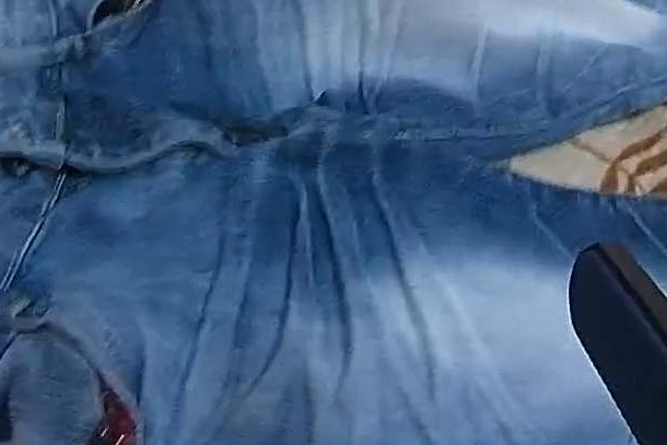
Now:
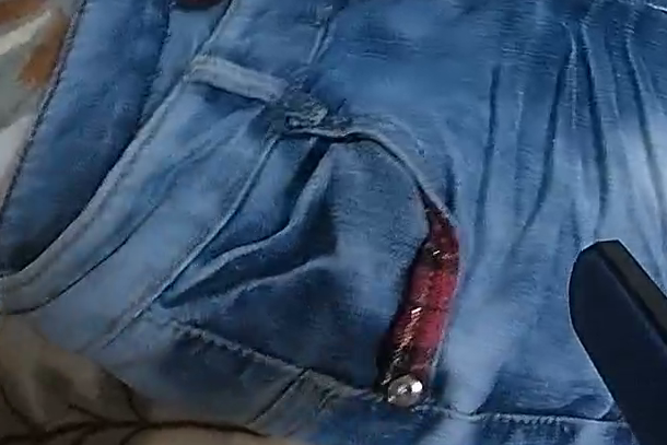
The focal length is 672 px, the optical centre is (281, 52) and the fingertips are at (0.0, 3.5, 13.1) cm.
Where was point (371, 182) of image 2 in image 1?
[45, 370]
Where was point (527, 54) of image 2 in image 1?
[251, 217]
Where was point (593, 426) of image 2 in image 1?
out of view
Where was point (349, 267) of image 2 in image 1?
out of view
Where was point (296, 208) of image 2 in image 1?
out of view
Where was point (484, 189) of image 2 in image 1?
[189, 365]
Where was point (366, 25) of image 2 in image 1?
[83, 212]
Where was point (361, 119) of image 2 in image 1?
[55, 309]
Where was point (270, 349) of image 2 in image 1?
out of view
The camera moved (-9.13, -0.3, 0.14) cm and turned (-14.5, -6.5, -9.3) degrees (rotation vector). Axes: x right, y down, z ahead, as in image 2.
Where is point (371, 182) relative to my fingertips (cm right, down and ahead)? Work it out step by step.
Same point in image 1: (45, 370)
Lens distortion: too large to triangulate
Depth ≈ 20.6 cm
Right of the camera = (x − centre x) × depth / focal length = (371 − 281) × 20.6 / 672 = 2.8 cm
Down from the camera = (y − centre y) × depth / focal length = (182 − 52) × 20.6 / 672 = 4.0 cm
Offset = (right, down, depth) − fingertips = (2.8, 4.0, 20.6) − (0.0, 3.5, 13.1) = (2.8, 0.5, 7.5) cm
Between the fingers? no
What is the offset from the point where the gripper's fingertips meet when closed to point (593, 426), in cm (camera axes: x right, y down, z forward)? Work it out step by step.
Same point in image 1: out of view, so can't triangulate
Depth ≈ 17.6 cm
Right of the camera ≈ 10.1 cm
Down from the camera ≈ 12.1 cm
Offset = (right, down, depth) − fingertips = (10.1, 12.1, 17.6) − (0.0, 3.5, 13.1) = (10.1, 8.6, 4.5) cm
Between the fingers? no
